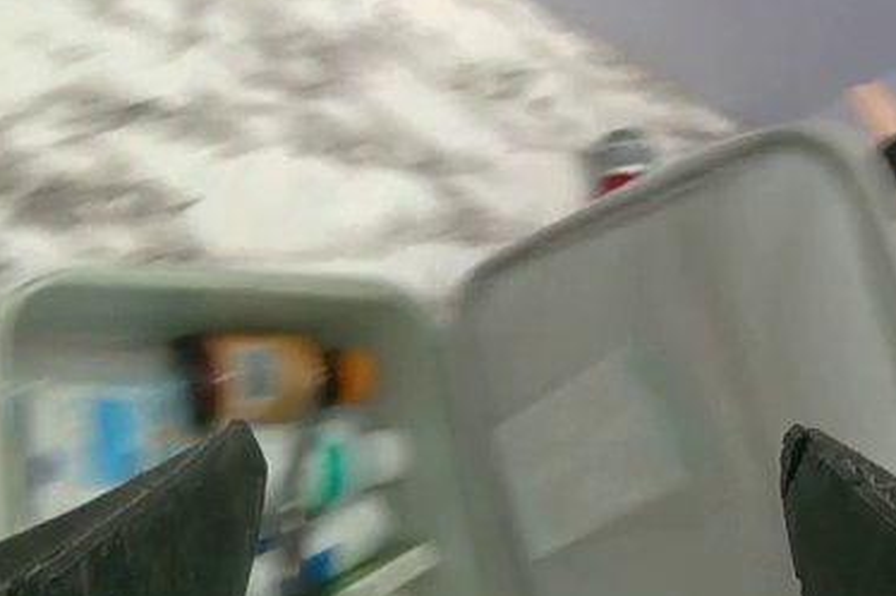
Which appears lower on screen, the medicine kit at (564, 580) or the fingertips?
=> The medicine kit at (564, 580) is lower in the photo.
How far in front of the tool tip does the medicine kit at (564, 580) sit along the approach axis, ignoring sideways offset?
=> I'd say 11.4 centimetres.
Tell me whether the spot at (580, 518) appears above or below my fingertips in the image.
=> In the image, the spot at (580, 518) is below the fingertips.
